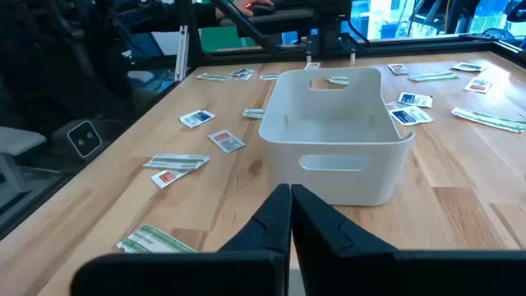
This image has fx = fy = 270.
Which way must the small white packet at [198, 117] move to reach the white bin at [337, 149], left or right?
right
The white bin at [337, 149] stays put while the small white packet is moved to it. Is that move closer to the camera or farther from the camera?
closer
